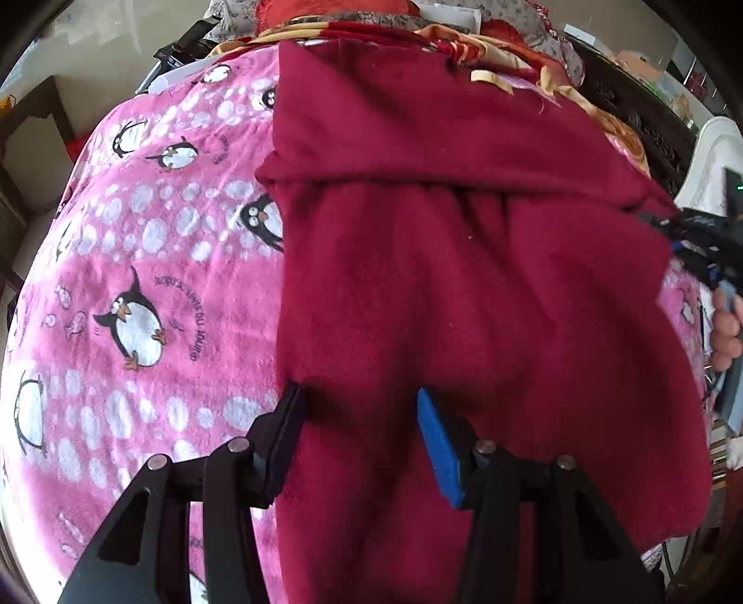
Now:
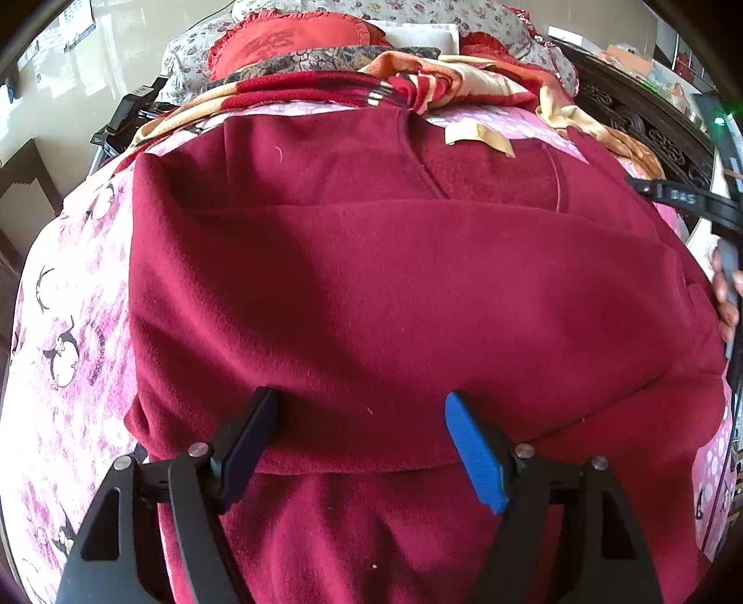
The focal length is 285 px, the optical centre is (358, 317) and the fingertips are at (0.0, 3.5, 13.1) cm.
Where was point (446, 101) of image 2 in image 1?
[472, 63]
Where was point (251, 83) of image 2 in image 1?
[337, 24]
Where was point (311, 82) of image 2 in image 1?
[380, 33]
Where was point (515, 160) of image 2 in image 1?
[514, 98]
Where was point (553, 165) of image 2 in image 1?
[542, 106]
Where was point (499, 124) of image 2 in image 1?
[506, 82]
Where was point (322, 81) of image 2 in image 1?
[388, 34]
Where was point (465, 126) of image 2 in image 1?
[483, 73]
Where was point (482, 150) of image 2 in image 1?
[492, 89]
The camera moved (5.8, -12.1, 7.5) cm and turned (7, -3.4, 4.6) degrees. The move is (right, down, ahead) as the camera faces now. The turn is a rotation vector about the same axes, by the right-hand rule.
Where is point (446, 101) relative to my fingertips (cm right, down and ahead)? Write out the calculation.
In image 1: (472, 63)
Lens distortion: too large to triangulate
Depth ≈ 19.7 cm
Right of the camera ≈ 8.1 cm
Down from the camera ≈ -19.8 cm
From the fingertips = (right, down, depth) − fingertips = (8.1, -19.8, 19.7) − (0.0, 3.5, 13.1) = (8.1, -23.3, 6.6) cm
Between the fingers? no
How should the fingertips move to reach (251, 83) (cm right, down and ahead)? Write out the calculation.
In image 1: (337, 24)
Lens distortion: too large to triangulate
Depth ≈ 17.8 cm
Right of the camera ≈ -9.6 cm
Down from the camera ≈ -21.2 cm
From the fingertips = (right, down, depth) − fingertips = (-9.6, -21.2, 17.8) − (0.0, 3.5, 13.1) = (-9.6, -24.7, 4.7) cm
Between the fingers? no
